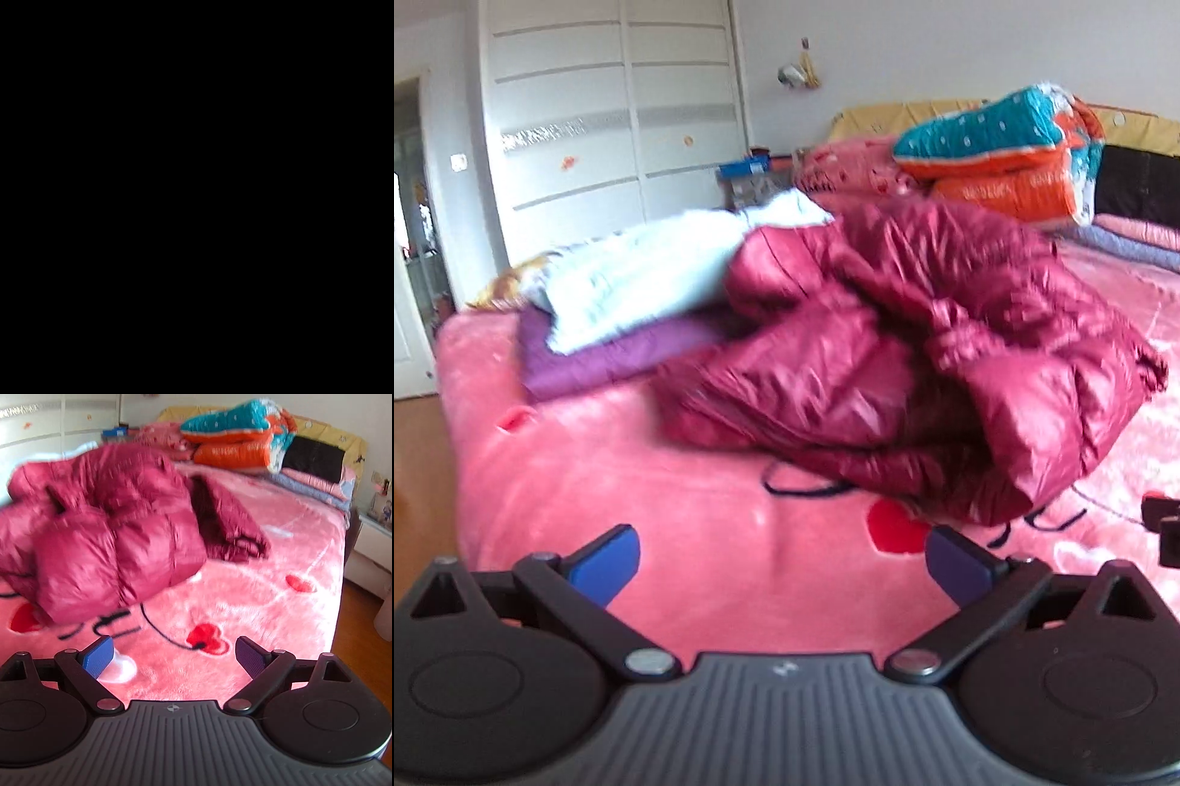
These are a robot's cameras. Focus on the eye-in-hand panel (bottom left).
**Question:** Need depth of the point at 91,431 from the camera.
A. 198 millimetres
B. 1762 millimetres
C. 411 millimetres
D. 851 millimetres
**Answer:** B.

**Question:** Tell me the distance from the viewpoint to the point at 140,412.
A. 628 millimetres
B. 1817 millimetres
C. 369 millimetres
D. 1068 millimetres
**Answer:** B.

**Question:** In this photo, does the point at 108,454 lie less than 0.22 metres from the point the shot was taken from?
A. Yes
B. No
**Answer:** B.

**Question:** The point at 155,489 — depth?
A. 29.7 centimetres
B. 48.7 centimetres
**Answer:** A.

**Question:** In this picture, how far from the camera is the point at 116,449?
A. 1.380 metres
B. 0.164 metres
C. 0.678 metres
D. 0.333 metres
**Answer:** D.

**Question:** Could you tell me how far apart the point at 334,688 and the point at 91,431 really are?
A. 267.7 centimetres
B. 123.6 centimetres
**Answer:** A.

